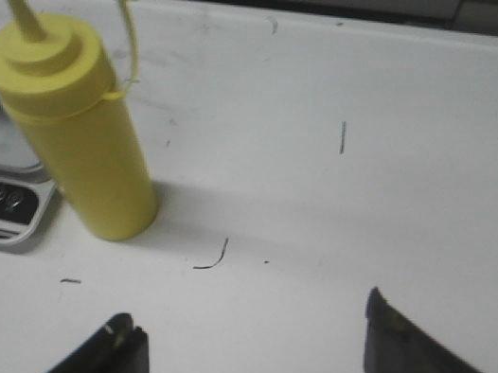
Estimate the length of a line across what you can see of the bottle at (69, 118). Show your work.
Physical size ≈ 6.2 cm
Endpoints: (28, 142), (121, 90)
Size in the image = √((121 − 28)² + (142 − 90)²) = 107 px
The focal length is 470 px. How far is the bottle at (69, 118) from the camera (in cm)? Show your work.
Depth = focal length × physical size / size in the image = 470 × 6.2 / 107 = 27.2 cm
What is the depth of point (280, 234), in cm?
37.7
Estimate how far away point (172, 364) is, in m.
0.325
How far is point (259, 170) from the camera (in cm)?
40.7
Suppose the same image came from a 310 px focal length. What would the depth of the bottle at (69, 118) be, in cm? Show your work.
Depth = focal length × physical size / size in the image = 310 × 6.2 / 107 = 18.0 cm
